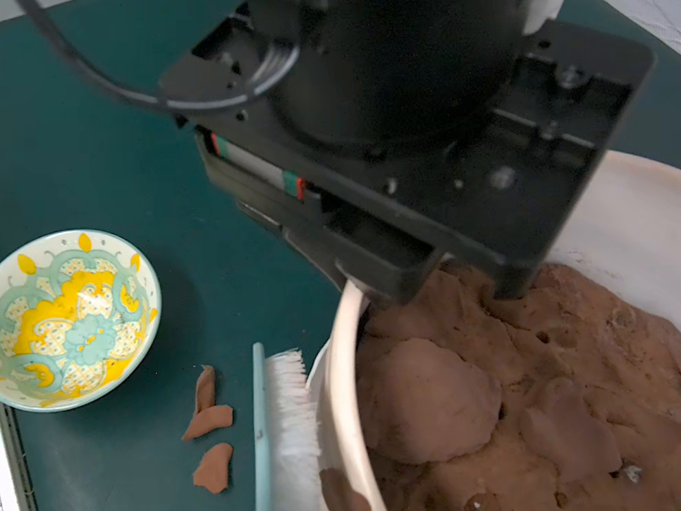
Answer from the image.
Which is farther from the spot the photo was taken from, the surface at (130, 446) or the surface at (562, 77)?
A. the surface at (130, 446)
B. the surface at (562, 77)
A. the surface at (130, 446)

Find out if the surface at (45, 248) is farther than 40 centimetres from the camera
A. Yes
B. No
B. No

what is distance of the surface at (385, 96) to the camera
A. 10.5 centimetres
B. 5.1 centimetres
A. 10.5 centimetres

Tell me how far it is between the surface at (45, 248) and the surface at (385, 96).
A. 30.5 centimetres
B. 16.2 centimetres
A. 30.5 centimetres

